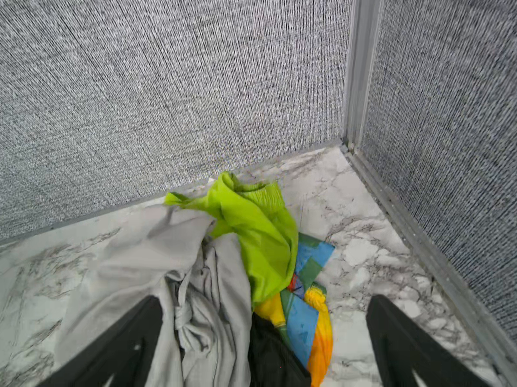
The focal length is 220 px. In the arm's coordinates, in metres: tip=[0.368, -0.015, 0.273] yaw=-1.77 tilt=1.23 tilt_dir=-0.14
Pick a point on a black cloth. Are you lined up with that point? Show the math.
Black cloth: at (277, 369)
Where the gripper would land if it went straight down: (297, 369)
Error right in the picture ≈ -0.024 m
Error up in the picture ≈ 0.000 m
Picture right, in the arm's axes = (cos(yaw), sin(yaw)) = (cos(-1.77), sin(-1.77)) = (-0.198, -0.980)
Picture up, in the arm's axes = (-sin(yaw), cos(yaw)) = (0.980, -0.198)
Move = error right × picture right + error up × picture up = -0.024 × (-0.198, -0.980) + 0.000 × (0.980, -0.198) = (0.005, 0.024) m
New position = tip + move = (0.368, -0.015) + (0.005, 0.024) = (0.373, 0.009) m
Distance to move = √(0.005² + 0.024²) = 0.025 m
Lined up (within 0.02 m)? 0.025 ≥ 0.02, so no
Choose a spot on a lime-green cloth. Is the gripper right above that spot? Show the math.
Lime-green cloth: at (247, 207)
Where the gripper would land if it went straight down: (297, 369)
Error right in the picture ≈ -0.051 m
Error up in the picture ≈ 0.172 m
Picture right, in the arm's axes = (cos(yaw), sin(yaw)) = (cos(-1.77), sin(-1.77)) = (-0.198, -0.980)
Picture up, in the arm's axes = (-sin(yaw), cos(yaw)) = (0.980, -0.198)
Move = error right × picture right + error up × picture up = -0.051 × (-0.198, -0.980) + 0.172 × (0.980, -0.198) = (0.179, 0.016) m
New position = tip + move = (0.368, -0.015) + (0.179, 0.016) = (0.547, 0.001) m
Distance to move = √(0.179² + 0.016²) = 0.180 m
Lined up (within 0.02 m)? 0.180 ≥ 0.02, so no
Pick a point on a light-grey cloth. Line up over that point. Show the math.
Light-grey cloth: at (162, 259)
Where the gripper would land if it went straight down: (297, 369)
Error right in the picture ≈ -0.126 m
Error up in the picture ≈ 0.080 m
Picture right, in the arm's axes = (cos(yaw), sin(yaw)) = (cos(-1.77), sin(-1.77)) = (-0.198, -0.980)
Picture up, in the arm's axes = (-sin(yaw), cos(yaw)) = (0.980, -0.198)
Move = error right × picture right + error up × picture up = -0.126 × (-0.198, -0.980) + 0.080 × (0.980, -0.198) = (0.103, 0.108) m
New position = tip + move = (0.368, -0.015) + (0.103, 0.108) = (0.471, 0.093) m
Distance to move = √(0.103² + 0.108²) = 0.149 m
Already lined up (within 0.02 m)? 0.149 ≥ 0.02, so no
